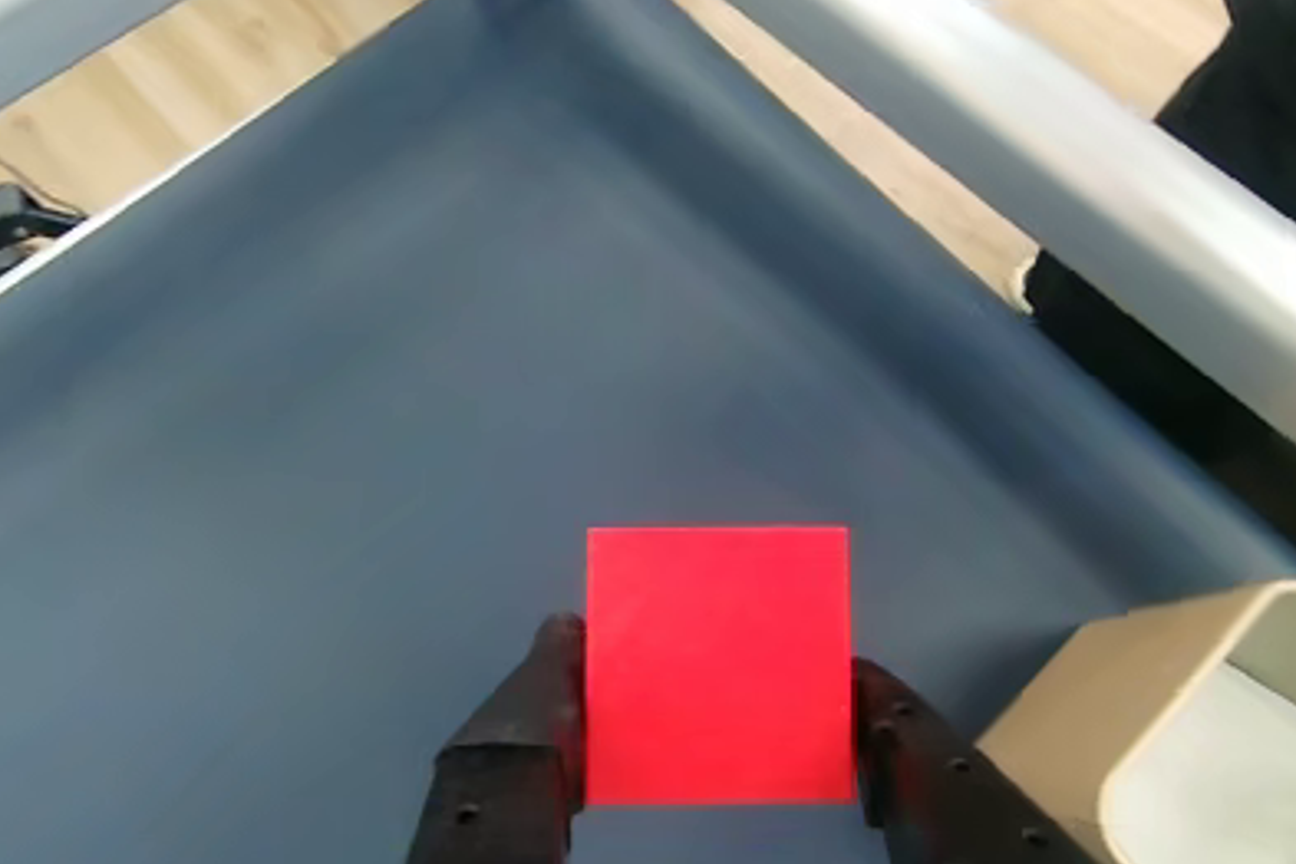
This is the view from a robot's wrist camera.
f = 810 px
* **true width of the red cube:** 3.9 cm.
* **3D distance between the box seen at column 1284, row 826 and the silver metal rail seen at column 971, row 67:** 21.1 cm.
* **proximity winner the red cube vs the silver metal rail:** The red cube.
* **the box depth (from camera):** 20.8 cm.
